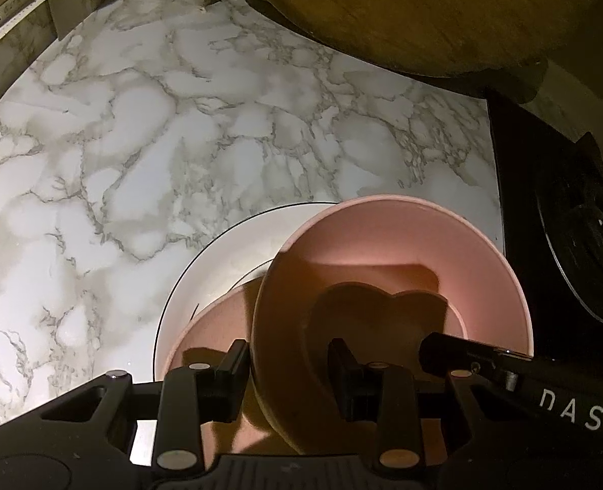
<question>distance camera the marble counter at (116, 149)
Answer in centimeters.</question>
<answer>25.8 centimeters</answer>
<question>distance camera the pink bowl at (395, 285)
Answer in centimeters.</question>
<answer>15.7 centimeters</answer>
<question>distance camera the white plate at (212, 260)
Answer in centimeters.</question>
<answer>20.6 centimeters</answer>
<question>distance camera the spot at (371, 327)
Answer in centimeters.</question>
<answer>15.1 centimeters</answer>
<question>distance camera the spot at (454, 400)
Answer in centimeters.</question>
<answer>7.9 centimeters</answer>
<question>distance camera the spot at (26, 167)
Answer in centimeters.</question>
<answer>23.2 centimeters</answer>
